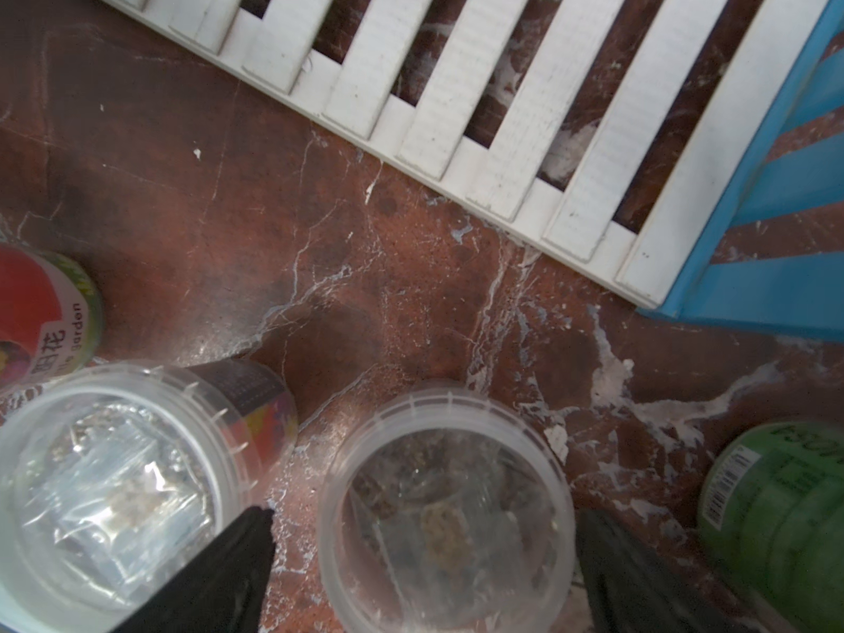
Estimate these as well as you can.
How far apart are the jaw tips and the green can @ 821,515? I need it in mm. 128
